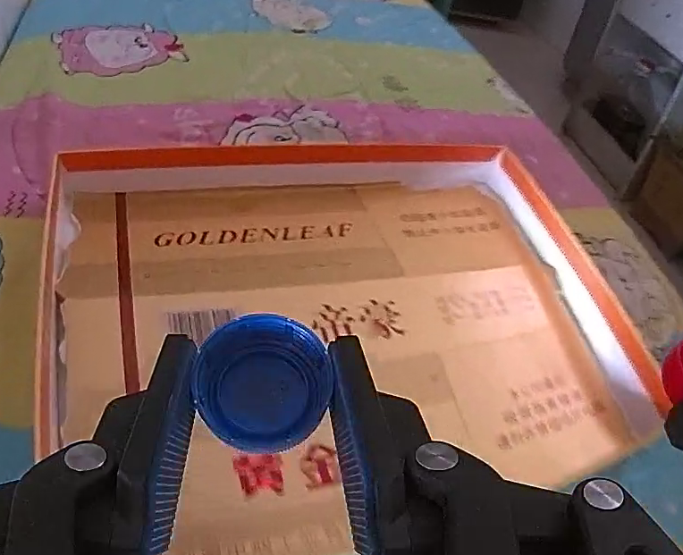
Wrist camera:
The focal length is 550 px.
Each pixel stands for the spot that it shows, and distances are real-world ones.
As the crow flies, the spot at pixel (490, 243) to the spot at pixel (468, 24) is 2.092 m.
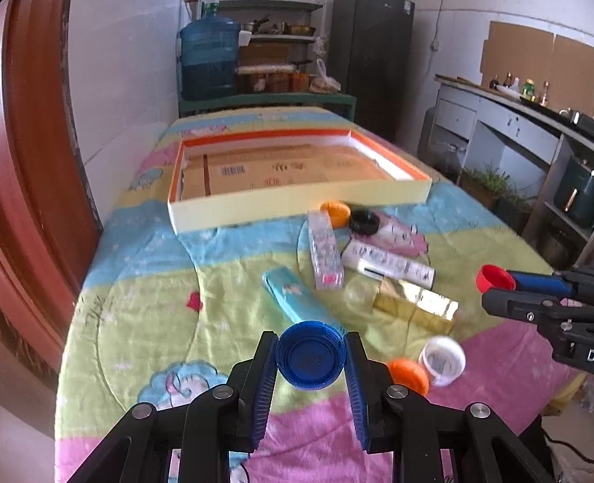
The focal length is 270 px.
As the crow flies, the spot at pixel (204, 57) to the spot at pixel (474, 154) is 1.447 m.
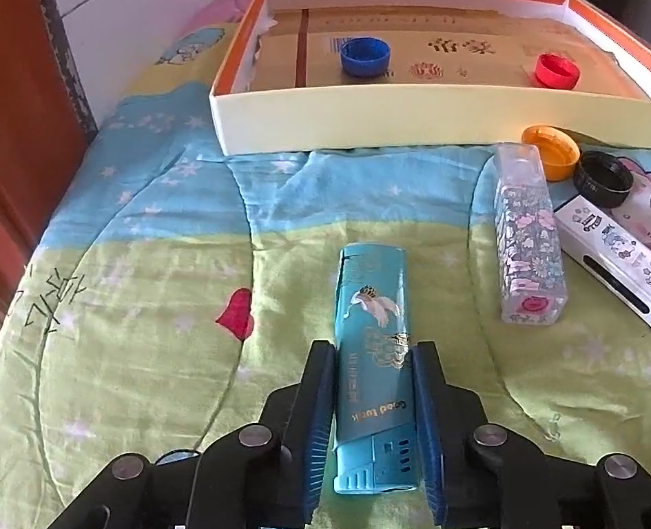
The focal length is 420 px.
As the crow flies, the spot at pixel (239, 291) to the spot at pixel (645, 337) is 0.150 m.
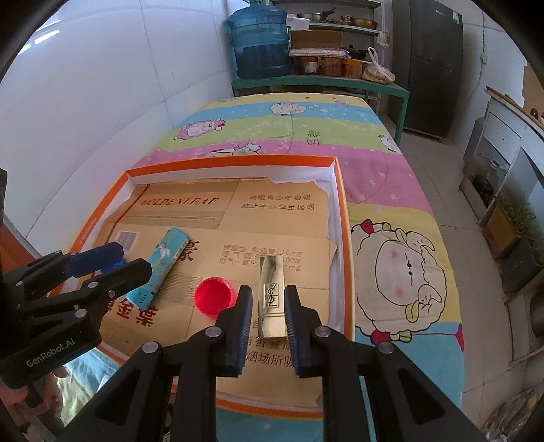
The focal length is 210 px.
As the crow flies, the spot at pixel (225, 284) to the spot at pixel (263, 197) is 0.107 m.
